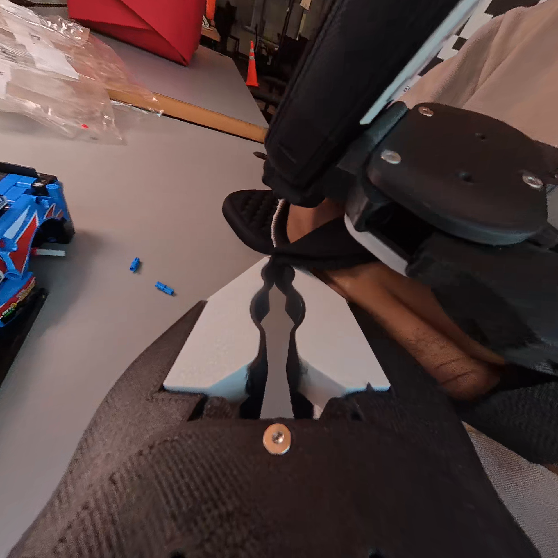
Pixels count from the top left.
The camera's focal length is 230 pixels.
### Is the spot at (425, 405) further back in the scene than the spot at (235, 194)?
nope

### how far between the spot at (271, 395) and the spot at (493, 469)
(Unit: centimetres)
~15.0cm

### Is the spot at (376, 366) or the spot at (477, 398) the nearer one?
the spot at (376, 366)

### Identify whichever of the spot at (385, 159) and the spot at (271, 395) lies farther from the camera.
the spot at (271, 395)

